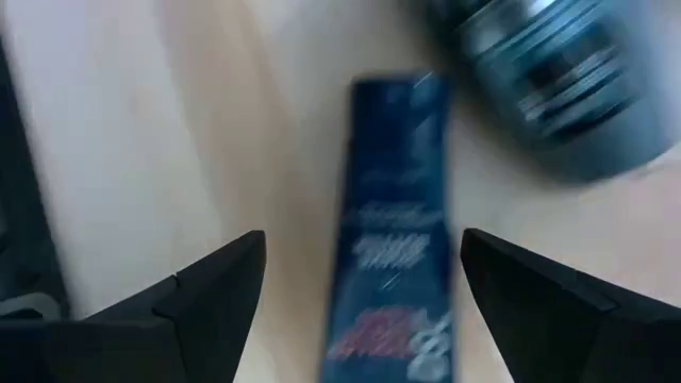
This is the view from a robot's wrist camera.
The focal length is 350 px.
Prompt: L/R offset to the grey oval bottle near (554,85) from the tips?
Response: 4 cm to the right

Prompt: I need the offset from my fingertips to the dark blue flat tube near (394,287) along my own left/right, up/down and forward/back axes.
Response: 1 cm to the right, 1 cm down and 1 cm back

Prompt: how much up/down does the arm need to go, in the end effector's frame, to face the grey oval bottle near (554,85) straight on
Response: 5 cm up

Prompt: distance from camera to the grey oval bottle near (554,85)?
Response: Approximately 8 cm

